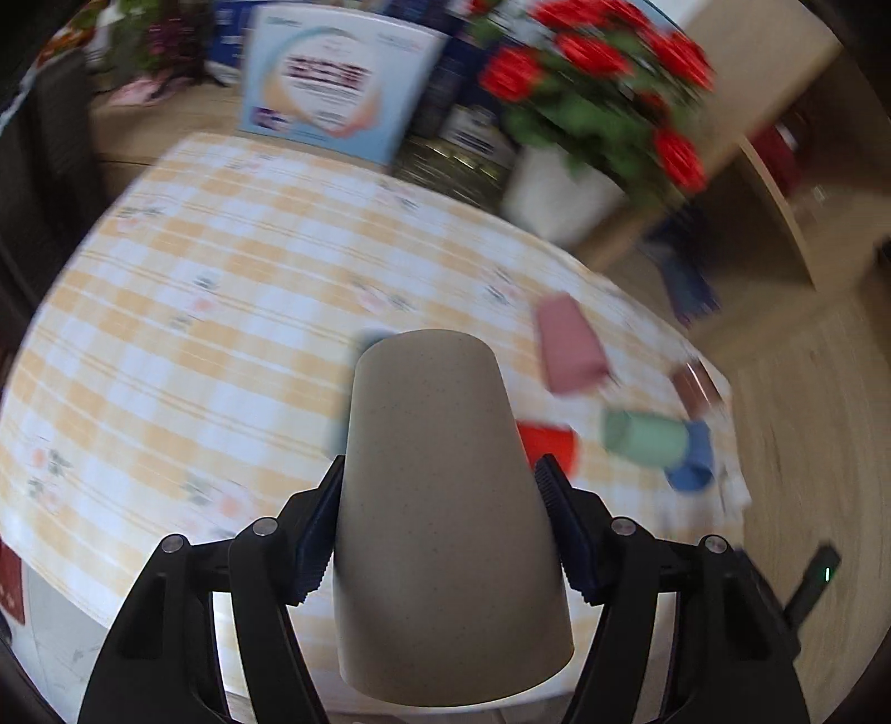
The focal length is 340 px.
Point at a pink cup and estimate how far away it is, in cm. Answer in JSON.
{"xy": [571, 350], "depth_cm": 33.0}
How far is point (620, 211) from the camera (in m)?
0.419
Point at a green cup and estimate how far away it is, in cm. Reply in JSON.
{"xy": [645, 438], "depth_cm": 33.4}
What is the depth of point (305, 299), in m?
0.297
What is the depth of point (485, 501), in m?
0.081
